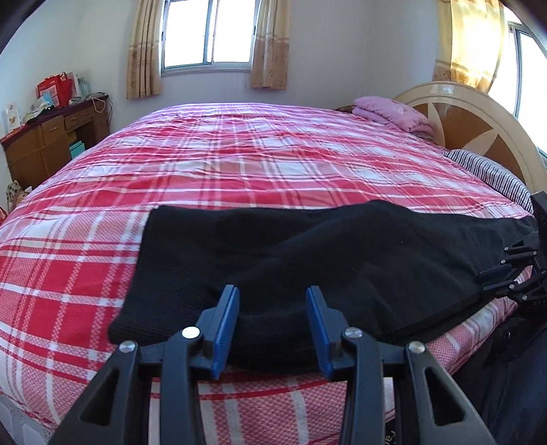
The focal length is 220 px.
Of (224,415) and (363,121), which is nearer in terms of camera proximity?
(224,415)

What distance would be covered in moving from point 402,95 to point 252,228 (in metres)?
2.06

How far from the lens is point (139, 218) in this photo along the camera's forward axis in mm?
181

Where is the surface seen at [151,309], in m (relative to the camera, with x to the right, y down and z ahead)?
(-0.070, 0.049, 0.103)

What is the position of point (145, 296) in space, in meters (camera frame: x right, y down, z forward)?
(-0.077, 0.043, 0.109)

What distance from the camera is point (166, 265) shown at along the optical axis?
0.13 m

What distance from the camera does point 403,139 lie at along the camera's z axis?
34.80 inches

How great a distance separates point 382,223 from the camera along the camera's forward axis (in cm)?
20.6

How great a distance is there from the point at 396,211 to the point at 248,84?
7.305 ft

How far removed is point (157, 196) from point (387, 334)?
26.3 cm

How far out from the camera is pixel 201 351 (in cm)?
6.8

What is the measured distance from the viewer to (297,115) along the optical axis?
0.92m

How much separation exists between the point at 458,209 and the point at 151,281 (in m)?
0.50

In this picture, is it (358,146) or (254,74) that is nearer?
(358,146)

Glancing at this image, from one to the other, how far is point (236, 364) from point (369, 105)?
1.70 metres

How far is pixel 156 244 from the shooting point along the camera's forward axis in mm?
139

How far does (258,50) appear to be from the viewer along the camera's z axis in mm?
1634

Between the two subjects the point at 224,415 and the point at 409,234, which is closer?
the point at 224,415

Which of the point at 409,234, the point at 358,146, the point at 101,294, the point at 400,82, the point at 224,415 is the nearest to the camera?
the point at 224,415

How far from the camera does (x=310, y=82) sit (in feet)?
6.48

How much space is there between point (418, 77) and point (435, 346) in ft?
6.80

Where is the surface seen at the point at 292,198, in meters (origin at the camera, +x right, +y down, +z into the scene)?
(0.022, -0.029, 0.261)

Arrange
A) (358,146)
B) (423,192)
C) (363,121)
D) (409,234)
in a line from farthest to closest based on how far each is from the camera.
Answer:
(363,121) > (358,146) > (423,192) > (409,234)
